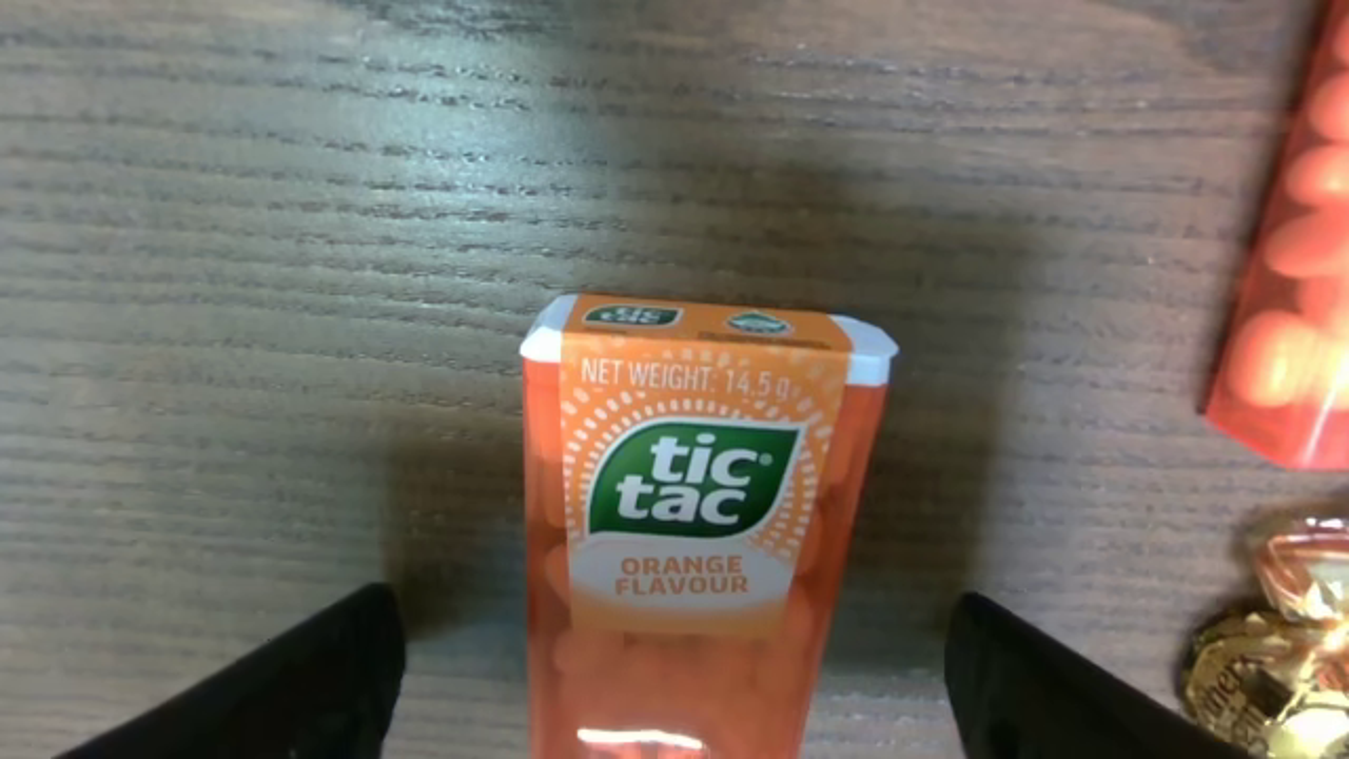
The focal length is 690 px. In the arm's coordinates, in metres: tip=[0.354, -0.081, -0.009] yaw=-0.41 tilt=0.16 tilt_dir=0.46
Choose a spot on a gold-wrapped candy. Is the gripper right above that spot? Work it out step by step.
Gold-wrapped candy: at (1265, 654)
Going straight down, the gripper lands at: (661, 634)
Offset right in the picture: about 0.087 m
Offset up in the picture: about -0.005 m
Picture right, in the arm's axes = (cos(yaw), sin(yaw)) = (cos(-0.41), sin(-0.41)) = (0.917, -0.399)
Picture up, in the arm's axes = (-sin(yaw), cos(yaw)) = (0.399, 0.917)
Move = offset right * picture right + offset up * picture up = 0.087 * (0.917, -0.399) + (-0.005) * (0.399, 0.917) = (0.078, -0.039) m
Target = tip + move = (0.354, -0.081) + (0.078, -0.039) = (0.432, -0.120) m
Distance to move = sqrt(0.078^2 + (-0.039)^2) = 0.087 m
Lined up (within 0.02 m)? 0.087 >= 0.02, so no
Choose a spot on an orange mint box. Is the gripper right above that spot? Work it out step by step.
Orange mint box: at (707, 530)
Going straight down, the gripper lands at: (661, 634)
Offset right in the picture: about 0.005 m
Offset up in the picture: about 0.024 m
Picture right, in the arm's axes = (cos(yaw), sin(yaw)) = (cos(-0.41), sin(-0.41)) = (0.917, -0.399)
Picture up, in the arm's axes = (-sin(yaw), cos(yaw)) = (0.399, 0.917)
Move = offset right * picture right + offset up * picture up = 0.005 * (0.917, -0.399) + 0.024 * (0.399, 0.917) = (0.014, 0.020) m
Target = tip + move = (0.354, -0.081) + (0.014, 0.020) = (0.368, -0.061) m
Distance to move = sqrt(0.014^2 + 0.020^2) = 0.024 m
Lined up (within 0.02 m)? 0.024 >= 0.02, so no
